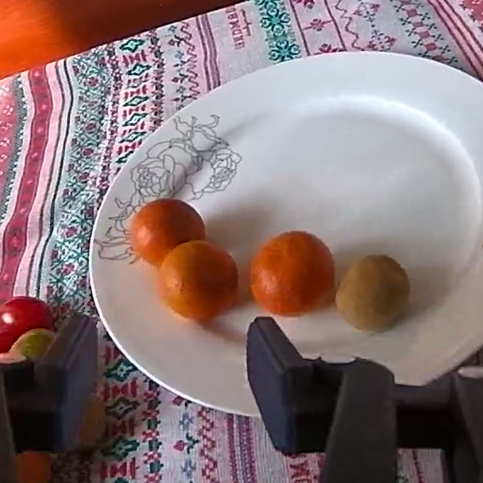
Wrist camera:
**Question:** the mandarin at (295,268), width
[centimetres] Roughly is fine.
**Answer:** That'd be about 3 cm.

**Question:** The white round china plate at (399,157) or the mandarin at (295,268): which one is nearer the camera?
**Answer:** The mandarin is in front.

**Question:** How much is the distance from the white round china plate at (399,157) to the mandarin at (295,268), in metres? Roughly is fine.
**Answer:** Approximately 0.09 m.

